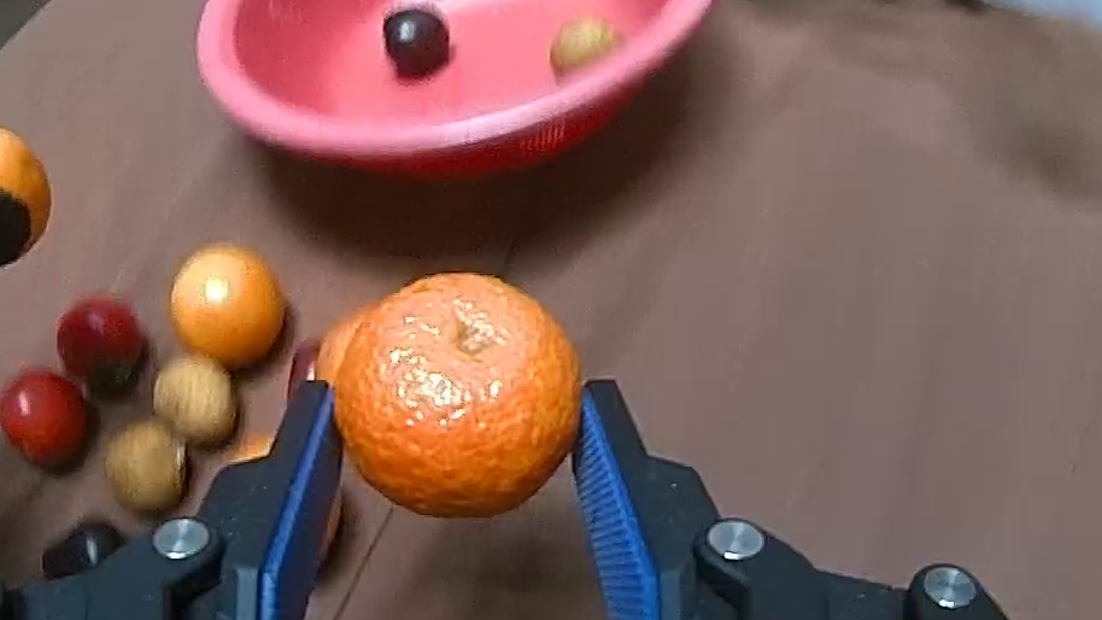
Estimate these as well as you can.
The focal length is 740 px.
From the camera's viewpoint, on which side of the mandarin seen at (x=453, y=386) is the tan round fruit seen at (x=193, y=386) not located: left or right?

Right.

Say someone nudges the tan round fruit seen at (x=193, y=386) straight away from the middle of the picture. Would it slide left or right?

Left.

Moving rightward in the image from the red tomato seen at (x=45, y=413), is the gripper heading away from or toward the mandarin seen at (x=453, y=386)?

Toward.

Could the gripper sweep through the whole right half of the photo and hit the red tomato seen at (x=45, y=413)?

No.

